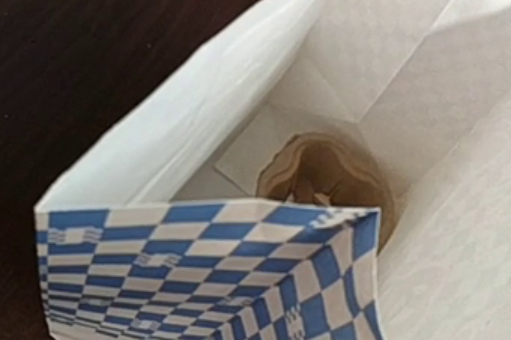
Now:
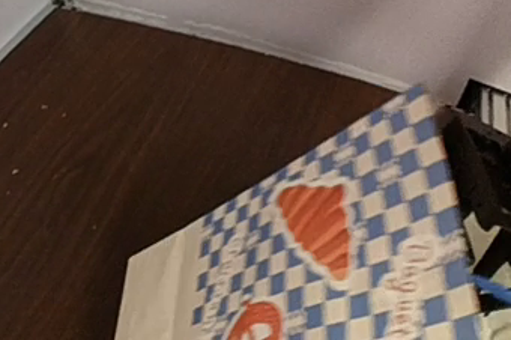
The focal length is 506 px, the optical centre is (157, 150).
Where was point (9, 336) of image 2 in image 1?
[34, 152]
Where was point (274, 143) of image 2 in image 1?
hidden
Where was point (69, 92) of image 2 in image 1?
out of view
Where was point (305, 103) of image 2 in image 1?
out of view
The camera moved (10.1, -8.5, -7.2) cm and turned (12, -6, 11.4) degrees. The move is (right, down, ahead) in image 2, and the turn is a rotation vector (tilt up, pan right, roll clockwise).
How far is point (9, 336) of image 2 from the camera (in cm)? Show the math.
Same point in image 1: (34, 152)
Lens distortion: too large to triangulate
Estimated depth ~ 47.1 cm
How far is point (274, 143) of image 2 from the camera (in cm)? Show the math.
Same point in image 1: hidden, so can't triangulate
Estimated depth ~ 60.9 cm
